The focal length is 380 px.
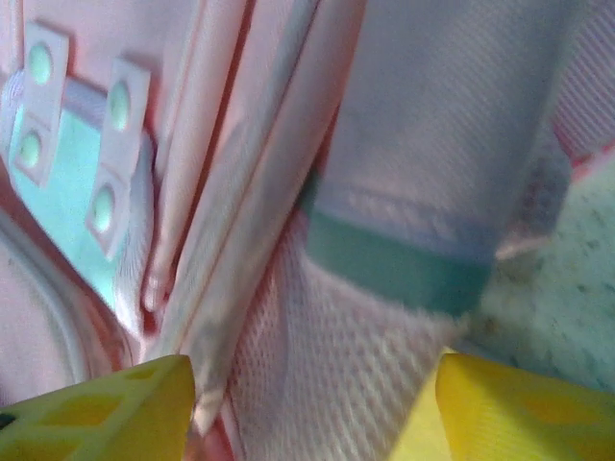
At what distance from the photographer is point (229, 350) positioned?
0.335ft

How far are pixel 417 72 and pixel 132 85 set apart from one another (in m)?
0.08

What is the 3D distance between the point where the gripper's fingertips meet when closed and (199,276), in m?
0.04

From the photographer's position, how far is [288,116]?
0.08 m

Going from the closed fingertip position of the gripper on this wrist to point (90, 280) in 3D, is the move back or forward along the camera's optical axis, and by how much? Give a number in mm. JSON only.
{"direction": "forward", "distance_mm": 38}

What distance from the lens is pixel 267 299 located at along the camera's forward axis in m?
0.10

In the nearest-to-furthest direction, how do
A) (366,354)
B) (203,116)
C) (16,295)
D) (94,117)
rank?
1. (366,354)
2. (203,116)
3. (94,117)
4. (16,295)

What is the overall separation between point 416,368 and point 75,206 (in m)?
0.12

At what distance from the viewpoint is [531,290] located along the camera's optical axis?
107 millimetres

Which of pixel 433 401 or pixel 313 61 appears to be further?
pixel 433 401

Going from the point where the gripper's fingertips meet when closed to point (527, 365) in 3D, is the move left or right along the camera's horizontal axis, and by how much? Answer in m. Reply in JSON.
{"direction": "right", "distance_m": 0.063}

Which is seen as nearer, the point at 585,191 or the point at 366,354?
the point at 366,354

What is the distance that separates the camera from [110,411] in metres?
0.07

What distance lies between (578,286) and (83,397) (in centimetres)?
12.2

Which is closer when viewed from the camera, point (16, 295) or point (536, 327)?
point (536, 327)

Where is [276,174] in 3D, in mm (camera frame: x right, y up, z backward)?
(-8, 14, -87)

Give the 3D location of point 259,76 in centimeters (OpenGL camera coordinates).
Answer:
(-1.1, 3.6, -8.6)

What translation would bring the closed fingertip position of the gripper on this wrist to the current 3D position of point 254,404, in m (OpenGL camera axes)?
(-0.016, -0.011, -0.007)

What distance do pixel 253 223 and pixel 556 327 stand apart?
89 millimetres

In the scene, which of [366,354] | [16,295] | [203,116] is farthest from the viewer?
[16,295]

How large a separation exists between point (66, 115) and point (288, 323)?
0.11 metres

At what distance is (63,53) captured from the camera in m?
0.13

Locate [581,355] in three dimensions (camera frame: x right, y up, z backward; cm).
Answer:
(7.5, -3.3, -10.2)

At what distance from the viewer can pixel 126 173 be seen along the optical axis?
0.11 meters

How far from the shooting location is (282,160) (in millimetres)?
86

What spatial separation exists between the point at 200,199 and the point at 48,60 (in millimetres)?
86

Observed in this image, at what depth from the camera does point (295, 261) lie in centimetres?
9.0
